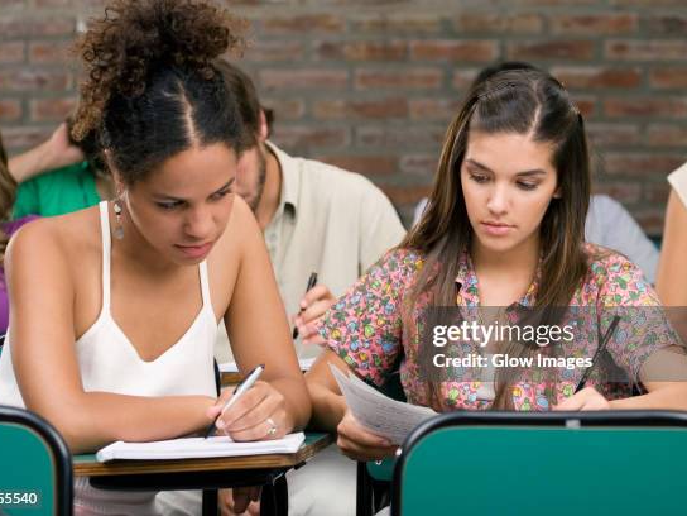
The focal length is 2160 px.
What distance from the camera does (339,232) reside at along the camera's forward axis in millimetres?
5973

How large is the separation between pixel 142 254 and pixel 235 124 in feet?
1.04

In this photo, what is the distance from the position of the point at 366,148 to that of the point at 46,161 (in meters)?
1.17

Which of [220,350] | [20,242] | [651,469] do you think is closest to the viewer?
[651,469]

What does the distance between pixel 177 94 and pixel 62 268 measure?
0.36 m

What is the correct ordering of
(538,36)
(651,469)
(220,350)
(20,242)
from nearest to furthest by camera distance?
(651,469), (20,242), (220,350), (538,36)

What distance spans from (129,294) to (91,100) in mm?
373

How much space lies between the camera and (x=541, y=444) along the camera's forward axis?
9.55ft

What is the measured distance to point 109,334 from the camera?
3840 millimetres

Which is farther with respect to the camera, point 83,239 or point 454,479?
point 83,239

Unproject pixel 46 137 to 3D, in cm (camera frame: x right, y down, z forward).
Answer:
(-108, -44, 786)

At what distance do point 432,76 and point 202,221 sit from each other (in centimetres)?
412

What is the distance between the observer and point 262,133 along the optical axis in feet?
18.4

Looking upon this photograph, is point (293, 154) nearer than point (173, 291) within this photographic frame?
No

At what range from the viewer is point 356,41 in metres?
7.63

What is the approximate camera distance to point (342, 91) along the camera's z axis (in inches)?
302

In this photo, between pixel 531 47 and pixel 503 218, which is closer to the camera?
pixel 503 218

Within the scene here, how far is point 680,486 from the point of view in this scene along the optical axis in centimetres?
291

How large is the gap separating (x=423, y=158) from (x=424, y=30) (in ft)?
1.48

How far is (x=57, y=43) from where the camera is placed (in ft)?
25.6

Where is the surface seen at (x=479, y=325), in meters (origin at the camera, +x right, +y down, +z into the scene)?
(0.25, 0.13, 4.05)

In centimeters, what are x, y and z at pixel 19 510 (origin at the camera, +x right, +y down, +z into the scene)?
(-46, 36, 308)

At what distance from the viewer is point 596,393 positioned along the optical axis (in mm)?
3423
